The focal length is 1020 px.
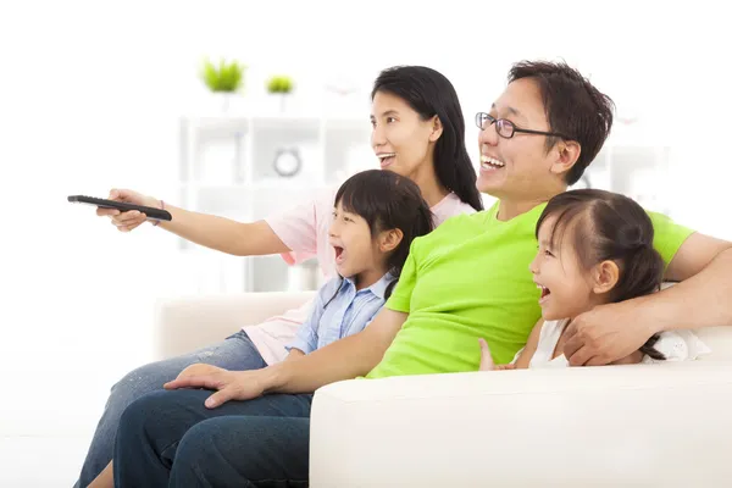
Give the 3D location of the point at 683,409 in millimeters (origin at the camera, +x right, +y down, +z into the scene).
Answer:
(427, 222, 1378)

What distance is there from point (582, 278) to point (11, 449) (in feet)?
9.56

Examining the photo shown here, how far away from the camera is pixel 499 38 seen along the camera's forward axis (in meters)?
5.44

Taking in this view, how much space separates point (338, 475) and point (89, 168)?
4.22 metres

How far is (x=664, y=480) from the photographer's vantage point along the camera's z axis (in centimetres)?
138

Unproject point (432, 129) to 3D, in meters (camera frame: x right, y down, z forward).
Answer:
(0.15, -0.27, 2.38)

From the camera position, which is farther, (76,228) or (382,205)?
(76,228)

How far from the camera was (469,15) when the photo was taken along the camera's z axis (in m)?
5.43

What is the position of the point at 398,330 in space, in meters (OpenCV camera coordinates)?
(0.06, 0.16, 1.91)

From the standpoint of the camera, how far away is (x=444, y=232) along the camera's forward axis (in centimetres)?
193

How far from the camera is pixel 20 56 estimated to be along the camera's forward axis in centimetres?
523

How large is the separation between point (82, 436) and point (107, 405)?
2.08 meters

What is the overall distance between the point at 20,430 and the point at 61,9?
2214 millimetres

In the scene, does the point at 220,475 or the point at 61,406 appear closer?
the point at 220,475

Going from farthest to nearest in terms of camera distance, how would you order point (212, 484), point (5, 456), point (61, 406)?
point (61, 406)
point (5, 456)
point (212, 484)

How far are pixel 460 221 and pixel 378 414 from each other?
0.74 m

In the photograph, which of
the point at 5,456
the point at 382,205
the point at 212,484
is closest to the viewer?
the point at 212,484

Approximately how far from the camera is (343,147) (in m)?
5.02

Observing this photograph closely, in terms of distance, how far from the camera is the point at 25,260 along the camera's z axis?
17.0 ft

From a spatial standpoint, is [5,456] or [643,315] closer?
[643,315]

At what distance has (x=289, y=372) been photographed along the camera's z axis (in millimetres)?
1839

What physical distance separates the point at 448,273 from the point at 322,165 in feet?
10.2

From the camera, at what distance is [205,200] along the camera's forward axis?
4953 millimetres
